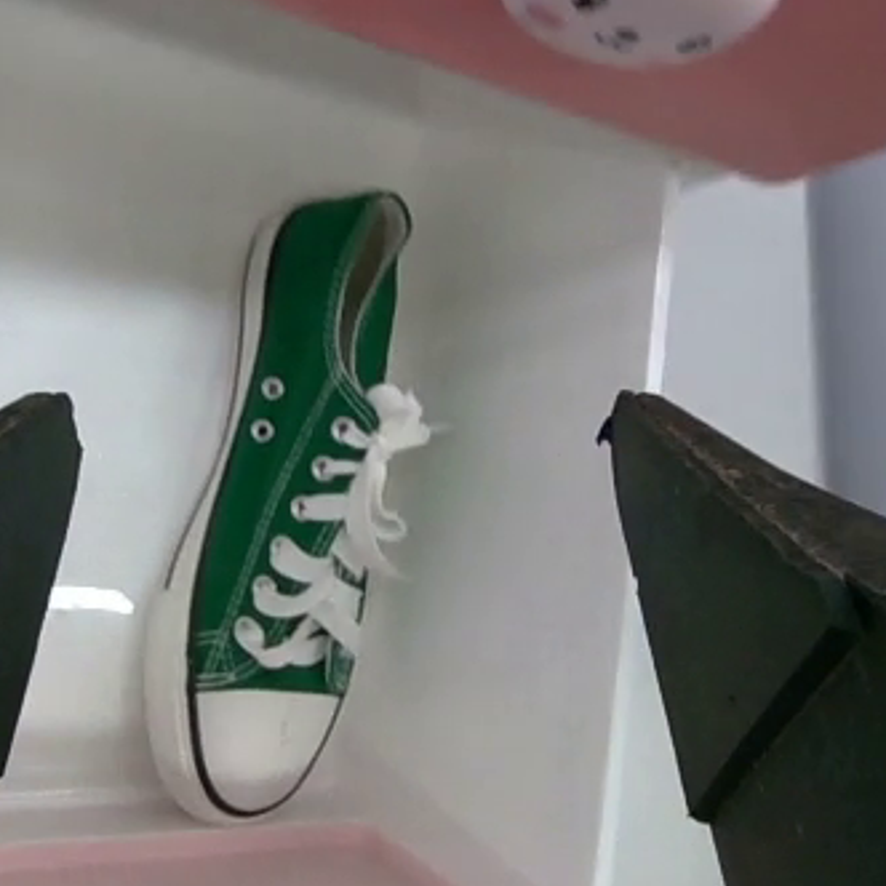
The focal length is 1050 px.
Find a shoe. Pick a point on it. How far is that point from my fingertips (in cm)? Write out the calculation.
Where the fingertips would meet: at (342, 417), depth ≈ 14.9 cm
Shoe: at (260, 607), depth ≈ 39.3 cm
Ahead = object depth - fingertip depth = 39.3 - 14.9 = 24.4 cm
Right of the fingertips ≈ -4.1 cm
Down from the fingertips ≈ 9.8 cm
Distance = sqrt(ahead^2 + right^2 + down^2) = sqrt(24.4^2 + (-4.1)^2 + 9.8^2) = 26.6 cm
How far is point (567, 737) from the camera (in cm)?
36.2
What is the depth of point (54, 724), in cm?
41.2
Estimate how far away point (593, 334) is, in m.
0.389
